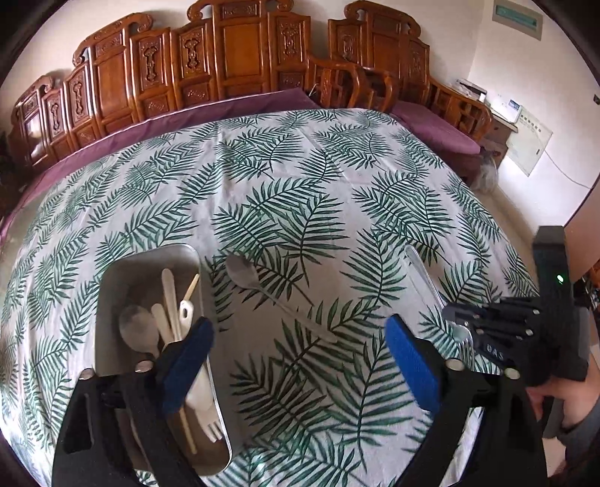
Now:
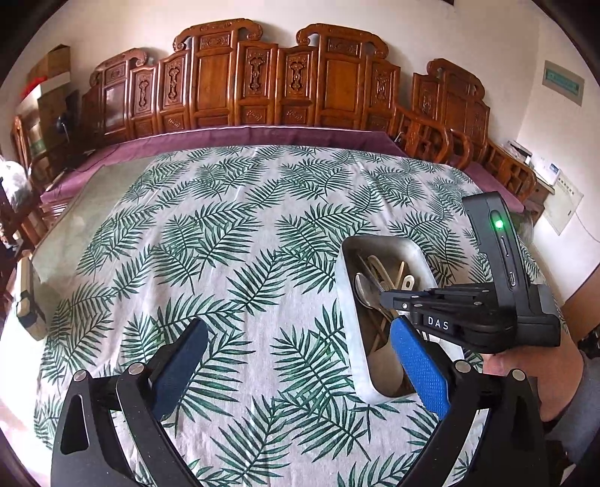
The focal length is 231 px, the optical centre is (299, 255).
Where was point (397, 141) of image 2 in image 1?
[311, 94]
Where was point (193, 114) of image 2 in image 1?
[100, 122]
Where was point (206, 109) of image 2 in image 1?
[110, 114]
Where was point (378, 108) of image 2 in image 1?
[289, 64]
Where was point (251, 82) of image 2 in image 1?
[147, 73]
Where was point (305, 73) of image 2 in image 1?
[200, 48]
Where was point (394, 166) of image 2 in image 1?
[270, 125]
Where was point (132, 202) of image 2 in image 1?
[26, 248]
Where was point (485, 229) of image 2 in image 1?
moved
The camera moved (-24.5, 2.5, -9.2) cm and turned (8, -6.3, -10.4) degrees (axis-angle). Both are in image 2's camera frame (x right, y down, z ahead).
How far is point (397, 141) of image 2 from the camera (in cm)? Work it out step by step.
In image 1: (311, 94)
Lens distortion: too large to triangulate
Depth by eye ~ 105.9 cm
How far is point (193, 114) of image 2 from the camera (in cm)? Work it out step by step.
In image 1: (100, 122)
Lens distortion: too large to triangulate
Depth by eye ~ 103.0 cm
